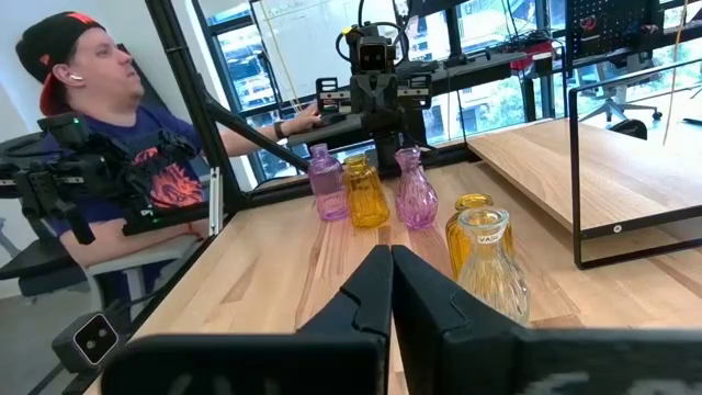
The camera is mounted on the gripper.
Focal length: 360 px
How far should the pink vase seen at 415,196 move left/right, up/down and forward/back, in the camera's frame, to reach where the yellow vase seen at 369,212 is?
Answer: left 2.5 inches; down 0.9 inches; forward 2.0 inches
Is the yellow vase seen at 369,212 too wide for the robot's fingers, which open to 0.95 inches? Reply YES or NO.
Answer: YES
